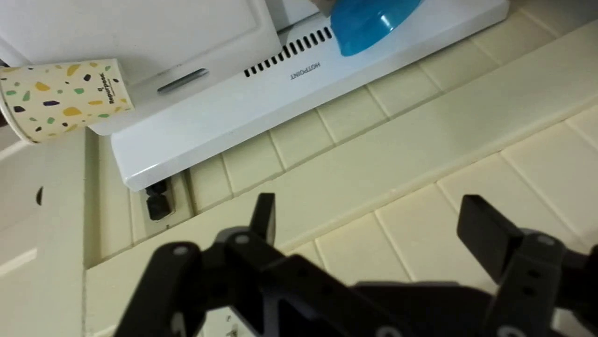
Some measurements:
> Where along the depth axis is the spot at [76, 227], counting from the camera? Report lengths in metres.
about 0.516 m
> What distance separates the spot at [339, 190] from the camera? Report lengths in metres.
about 0.425 m
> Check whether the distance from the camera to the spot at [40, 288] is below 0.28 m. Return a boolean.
false
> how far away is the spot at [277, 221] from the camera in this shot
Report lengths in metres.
about 0.428 m
